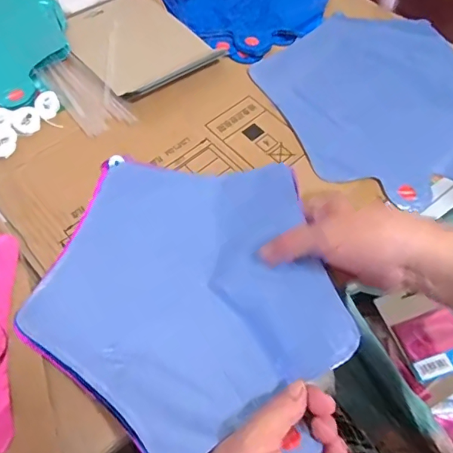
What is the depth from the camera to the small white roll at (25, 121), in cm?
44.7
